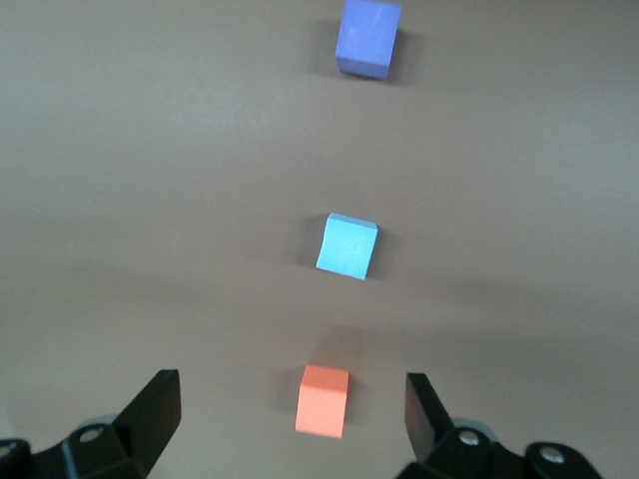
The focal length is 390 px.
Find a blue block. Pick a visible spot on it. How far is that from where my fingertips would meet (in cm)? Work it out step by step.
Where the fingertips would meet: pixel (296, 381), depth ~ 16.4 cm
Blue block: pixel (349, 237), depth ~ 44.9 cm
Forward = object depth - fingertip depth = 44.9 - 16.4 = 28.5 cm
Right of the fingertips ~ 4.3 cm
Down from the fingertips ~ -6.4 cm
Total distance = sqrt(forward**2 + right**2 + down**2) = sqrt(28.5**2 + 4.3**2 + (-6.4)**2) = 29.5 cm
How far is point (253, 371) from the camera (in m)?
0.552
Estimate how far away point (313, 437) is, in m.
0.562
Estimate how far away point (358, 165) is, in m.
0.488
